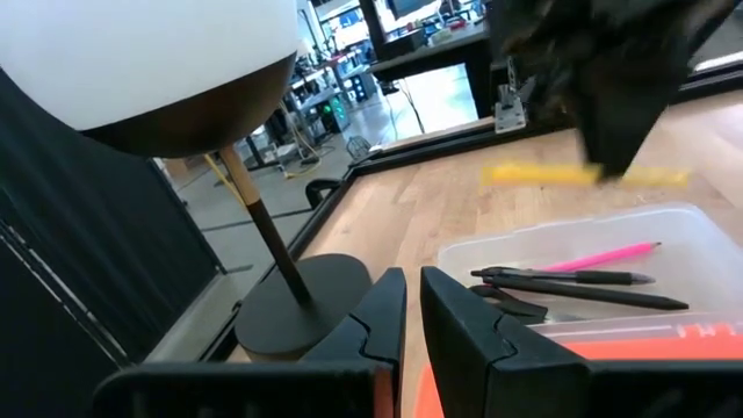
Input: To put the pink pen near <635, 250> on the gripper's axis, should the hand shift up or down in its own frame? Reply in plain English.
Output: To aim directly at the pink pen near <635, 250>, the end effector must shift, in its own frame, down.
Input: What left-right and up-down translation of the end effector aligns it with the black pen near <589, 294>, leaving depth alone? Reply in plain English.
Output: Slide 15.7 centimeters to the right and 10.4 centimeters down.
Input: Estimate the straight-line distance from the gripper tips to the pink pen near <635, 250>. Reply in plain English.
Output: 30.0 centimeters, roughly.
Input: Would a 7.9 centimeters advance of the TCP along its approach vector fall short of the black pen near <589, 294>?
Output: yes
